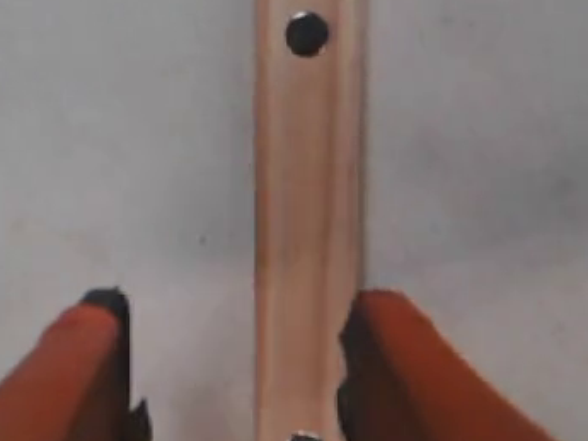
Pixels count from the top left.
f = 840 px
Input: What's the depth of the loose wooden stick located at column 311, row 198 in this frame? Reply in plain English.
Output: About 149 millimetres from the camera.
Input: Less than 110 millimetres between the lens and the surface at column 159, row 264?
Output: No.
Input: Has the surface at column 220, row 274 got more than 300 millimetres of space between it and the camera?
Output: No.
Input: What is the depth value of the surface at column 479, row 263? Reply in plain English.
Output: About 158 millimetres from the camera.
